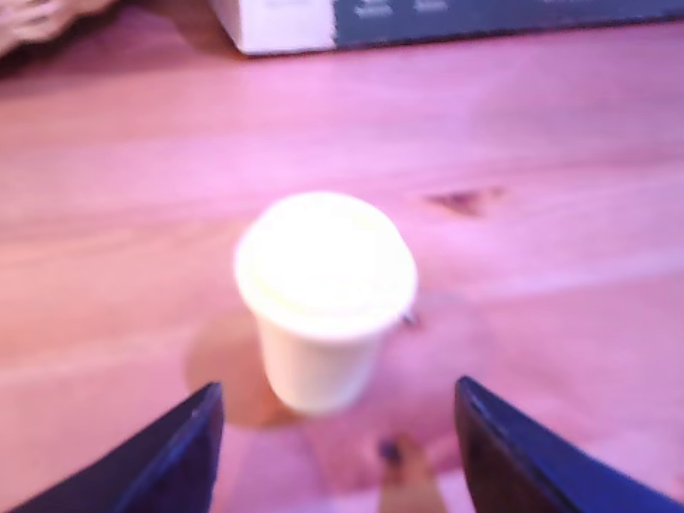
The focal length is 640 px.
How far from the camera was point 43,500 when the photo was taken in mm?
85

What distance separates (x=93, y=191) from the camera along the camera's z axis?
0.207m

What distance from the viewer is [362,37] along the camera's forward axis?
0.288 metres

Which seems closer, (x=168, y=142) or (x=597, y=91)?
(x=168, y=142)

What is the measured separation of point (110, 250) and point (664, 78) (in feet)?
0.820

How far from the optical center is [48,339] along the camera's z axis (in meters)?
0.163

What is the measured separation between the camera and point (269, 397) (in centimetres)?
15.7

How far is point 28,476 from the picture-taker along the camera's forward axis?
137 millimetres

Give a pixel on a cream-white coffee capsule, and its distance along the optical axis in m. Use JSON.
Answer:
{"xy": [324, 289], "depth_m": 0.127}

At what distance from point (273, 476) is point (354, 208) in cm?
6.2

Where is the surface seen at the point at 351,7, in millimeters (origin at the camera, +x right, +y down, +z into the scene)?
(4, -106, 275)

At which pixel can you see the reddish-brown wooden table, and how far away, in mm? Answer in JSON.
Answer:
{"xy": [588, 197], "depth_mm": 227}

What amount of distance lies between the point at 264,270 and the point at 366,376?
4.4cm

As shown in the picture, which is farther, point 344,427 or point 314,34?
point 314,34

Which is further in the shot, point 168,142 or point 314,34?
point 314,34

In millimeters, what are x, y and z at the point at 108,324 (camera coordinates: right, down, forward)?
(-62, 18, 168)

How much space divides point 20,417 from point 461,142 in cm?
17.6

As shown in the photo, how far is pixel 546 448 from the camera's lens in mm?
100

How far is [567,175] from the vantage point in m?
0.235
